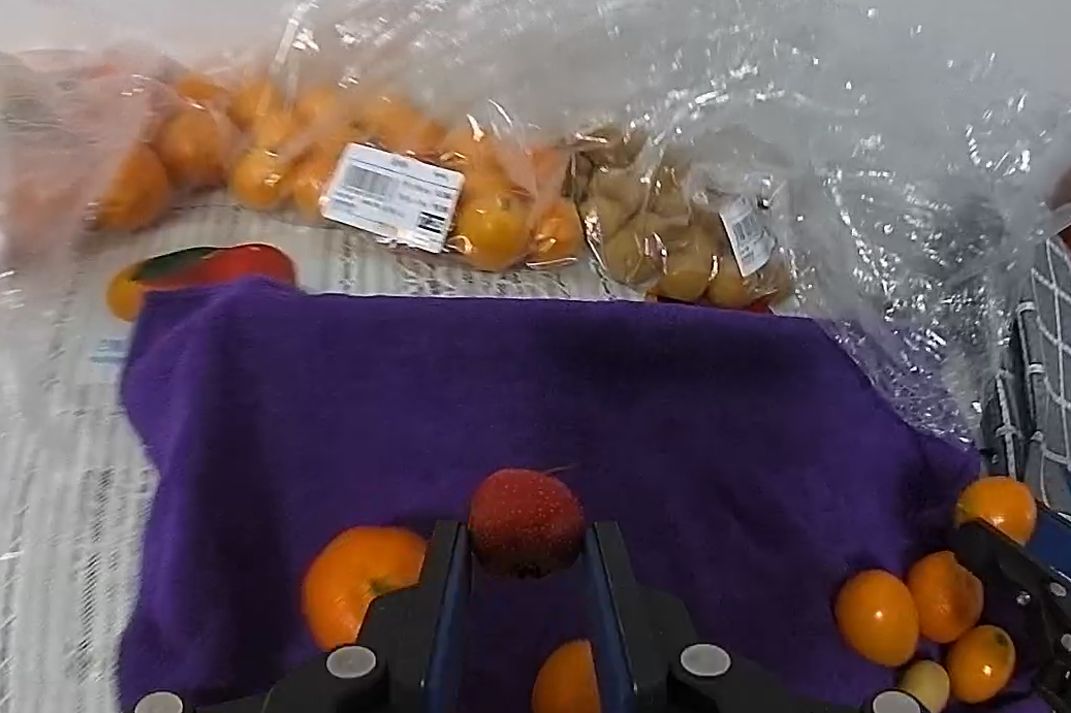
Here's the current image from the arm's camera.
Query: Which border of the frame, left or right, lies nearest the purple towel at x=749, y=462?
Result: right
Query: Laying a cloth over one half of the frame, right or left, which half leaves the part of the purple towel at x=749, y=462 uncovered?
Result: left
